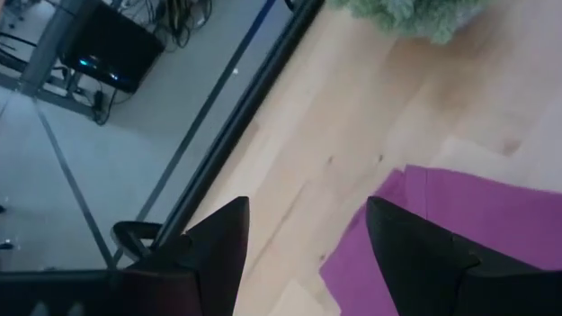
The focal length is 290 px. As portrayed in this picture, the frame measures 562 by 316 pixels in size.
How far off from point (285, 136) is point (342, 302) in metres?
0.19

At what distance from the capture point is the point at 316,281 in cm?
28.0

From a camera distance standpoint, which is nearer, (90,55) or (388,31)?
(388,31)

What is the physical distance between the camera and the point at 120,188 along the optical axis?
6.767ft

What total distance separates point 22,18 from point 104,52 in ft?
3.12

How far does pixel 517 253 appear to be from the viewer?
0.18m

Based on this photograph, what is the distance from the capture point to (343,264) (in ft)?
0.79

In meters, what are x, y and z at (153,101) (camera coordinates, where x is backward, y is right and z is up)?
(-2.082, -0.911, 0.404)

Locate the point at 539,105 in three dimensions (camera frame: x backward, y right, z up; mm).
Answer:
(-223, 202, 41)

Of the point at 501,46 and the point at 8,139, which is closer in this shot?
the point at 501,46

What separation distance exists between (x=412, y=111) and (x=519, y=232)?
0.435ft

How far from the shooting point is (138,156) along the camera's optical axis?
2.03 metres

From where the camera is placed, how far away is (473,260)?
0.06 meters

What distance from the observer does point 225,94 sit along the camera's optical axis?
1679 millimetres

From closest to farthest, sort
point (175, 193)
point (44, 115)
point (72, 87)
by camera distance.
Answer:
point (175, 193)
point (72, 87)
point (44, 115)

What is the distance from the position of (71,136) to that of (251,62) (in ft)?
6.94

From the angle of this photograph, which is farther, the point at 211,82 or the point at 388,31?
the point at 211,82

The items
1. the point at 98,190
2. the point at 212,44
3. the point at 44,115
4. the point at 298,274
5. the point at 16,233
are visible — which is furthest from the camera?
the point at 44,115

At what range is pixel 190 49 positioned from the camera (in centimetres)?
198.3

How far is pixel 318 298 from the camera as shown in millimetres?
274

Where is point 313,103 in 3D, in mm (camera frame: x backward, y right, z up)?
(-334, 37, 62)

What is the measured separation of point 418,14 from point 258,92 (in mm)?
203

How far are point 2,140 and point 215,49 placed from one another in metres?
3.18
